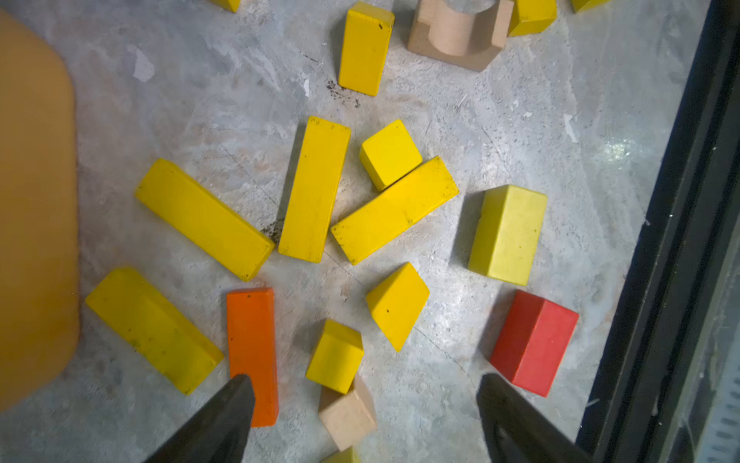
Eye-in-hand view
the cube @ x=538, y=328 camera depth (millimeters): 175
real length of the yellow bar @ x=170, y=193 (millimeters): 92
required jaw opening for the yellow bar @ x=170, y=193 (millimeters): 31
